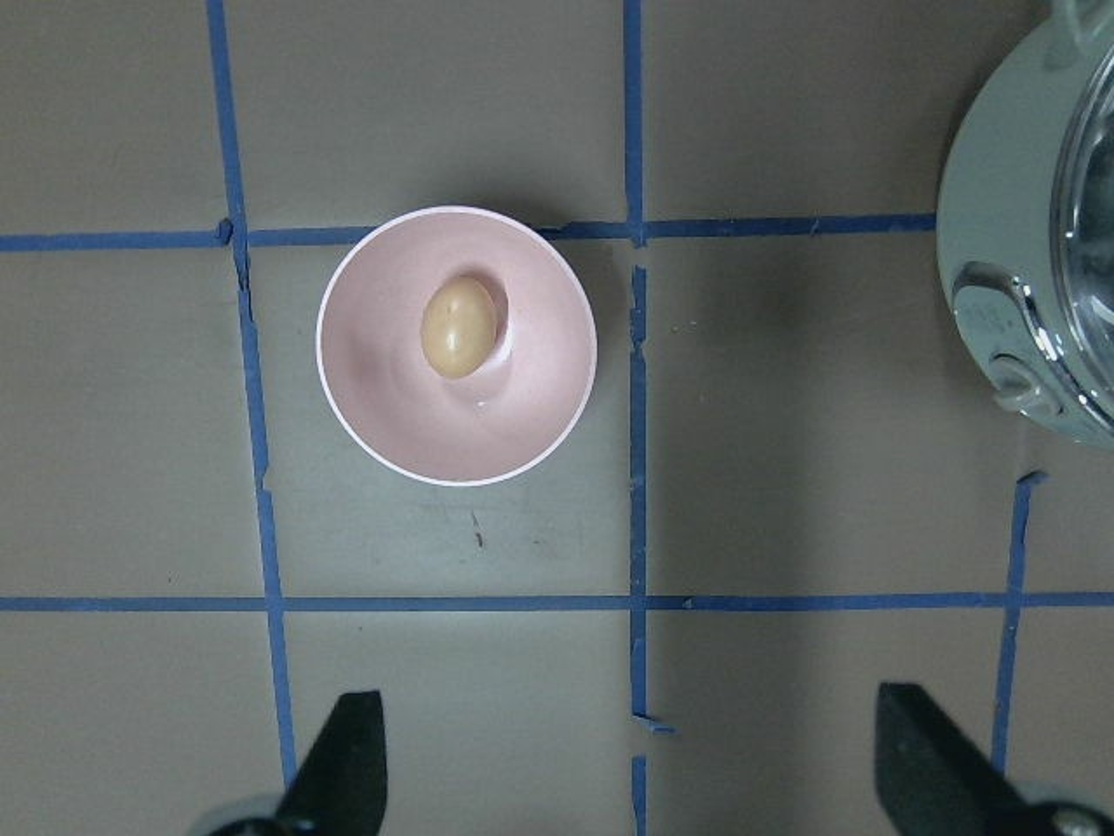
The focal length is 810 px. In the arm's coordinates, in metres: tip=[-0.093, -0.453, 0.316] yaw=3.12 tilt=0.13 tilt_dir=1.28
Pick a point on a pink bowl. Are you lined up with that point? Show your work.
Pink bowl: at (481, 427)
Going straight down, the gripper lands at: (602, 397)
Gap right in the picture ≈ -0.067 m
Gap up in the picture ≈ -0.013 m
Picture right, in the arm's axes = (cos(yaw), sin(yaw)) = (cos(3.12), sin(3.12)) = (-1.000, 0.022)
Picture up, in the arm's axes = (-sin(yaw), cos(yaw)) = (-0.022, -1.000)
Move = gap right · picture right + gap up · picture up = -0.067 · (-1.000, 0.022) + (-0.013) · (-0.022, -1.000) = (0.067, 0.012) m
Target = tip + move = (-0.093, -0.453) + (0.067, 0.012) = (-0.026, -0.441) m
Distance to move = √(0.067² + 0.012²) = 0.068 m
Lined up (within 0.02 m)? 0.068 ≥ 0.02, so no
